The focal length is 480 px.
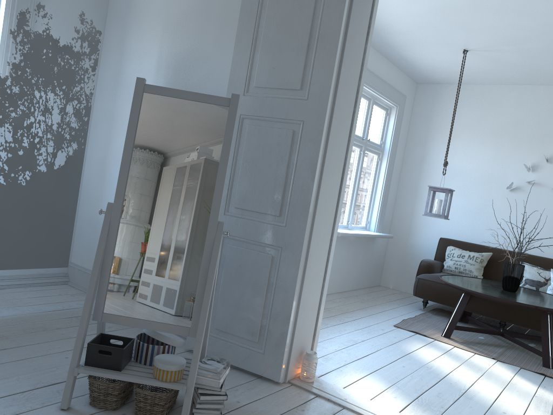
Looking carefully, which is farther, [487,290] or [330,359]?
[487,290]

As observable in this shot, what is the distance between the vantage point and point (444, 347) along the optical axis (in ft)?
13.4

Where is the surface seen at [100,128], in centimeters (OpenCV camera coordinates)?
(-145, -72, 394)

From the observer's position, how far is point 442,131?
6278 mm

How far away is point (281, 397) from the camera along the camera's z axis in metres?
2.55

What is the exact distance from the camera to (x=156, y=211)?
87.3 inches

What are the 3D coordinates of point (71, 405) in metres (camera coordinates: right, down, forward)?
(-0.90, 0.83, 2.11)

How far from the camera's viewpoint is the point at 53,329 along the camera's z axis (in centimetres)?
297

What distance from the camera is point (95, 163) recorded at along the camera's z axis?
395 cm

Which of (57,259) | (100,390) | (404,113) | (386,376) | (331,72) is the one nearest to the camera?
(100,390)

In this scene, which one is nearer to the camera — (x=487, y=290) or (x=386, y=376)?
(x=386, y=376)

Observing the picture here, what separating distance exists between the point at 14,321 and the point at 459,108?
18.0ft

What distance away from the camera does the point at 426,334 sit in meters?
4.36

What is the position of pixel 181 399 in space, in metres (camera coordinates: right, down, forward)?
(-0.46, 0.89, 2.34)

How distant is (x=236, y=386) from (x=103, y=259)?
1010 millimetres

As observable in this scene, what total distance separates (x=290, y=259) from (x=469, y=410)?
1387mm

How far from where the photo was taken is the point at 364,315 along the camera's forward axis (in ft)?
15.5

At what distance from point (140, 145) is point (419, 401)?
6.98ft

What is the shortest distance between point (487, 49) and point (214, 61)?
120 inches

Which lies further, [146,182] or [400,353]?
[400,353]

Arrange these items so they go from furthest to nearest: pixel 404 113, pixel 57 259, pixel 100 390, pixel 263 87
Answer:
pixel 404 113, pixel 57 259, pixel 263 87, pixel 100 390

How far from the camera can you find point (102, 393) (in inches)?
83.0

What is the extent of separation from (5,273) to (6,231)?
73 cm
